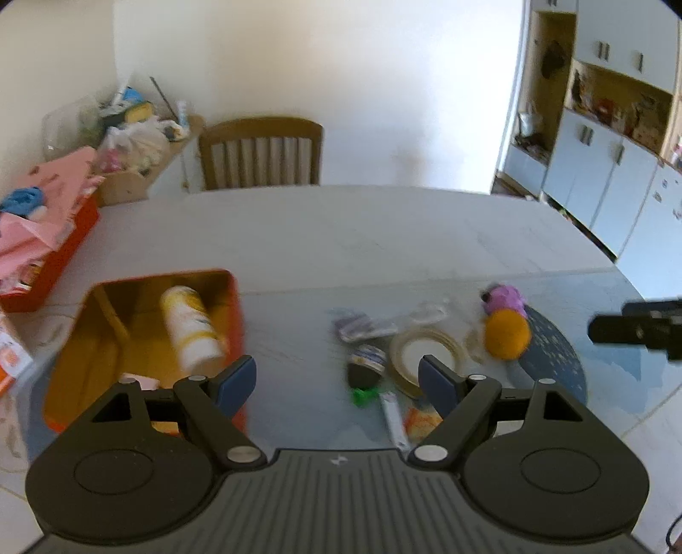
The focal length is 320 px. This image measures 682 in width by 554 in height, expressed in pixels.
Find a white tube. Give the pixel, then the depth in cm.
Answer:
(394, 420), 25.8 cm

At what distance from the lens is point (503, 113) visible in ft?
3.746

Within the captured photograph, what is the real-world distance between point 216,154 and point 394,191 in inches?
29.86

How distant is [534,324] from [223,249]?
0.451 meters

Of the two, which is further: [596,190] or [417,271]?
[596,190]

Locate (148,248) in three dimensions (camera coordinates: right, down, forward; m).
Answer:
(-0.306, -0.058, 0.451)

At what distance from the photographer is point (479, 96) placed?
108.4 centimetres

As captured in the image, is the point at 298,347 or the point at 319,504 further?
the point at 298,347

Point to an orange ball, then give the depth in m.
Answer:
[507, 337], 0.295 m

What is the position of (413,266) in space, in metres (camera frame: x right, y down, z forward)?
(0.107, -0.024, 0.438)

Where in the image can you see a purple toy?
[505,298]

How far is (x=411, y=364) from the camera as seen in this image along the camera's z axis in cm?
29.3

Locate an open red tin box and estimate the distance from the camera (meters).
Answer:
[232,298], 0.288 meters

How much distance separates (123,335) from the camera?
0.319m

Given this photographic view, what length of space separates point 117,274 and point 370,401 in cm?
40.1

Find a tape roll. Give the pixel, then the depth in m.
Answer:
(398,361), 0.293 m

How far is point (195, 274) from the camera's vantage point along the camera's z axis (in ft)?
1.031

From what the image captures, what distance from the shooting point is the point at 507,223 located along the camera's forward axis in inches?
21.95

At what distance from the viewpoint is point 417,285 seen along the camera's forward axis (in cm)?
40.9

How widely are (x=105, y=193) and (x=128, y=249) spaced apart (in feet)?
0.788

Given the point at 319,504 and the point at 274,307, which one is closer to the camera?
the point at 319,504

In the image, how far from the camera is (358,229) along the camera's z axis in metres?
0.505

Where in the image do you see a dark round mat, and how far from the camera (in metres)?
[550,362], 0.313 metres
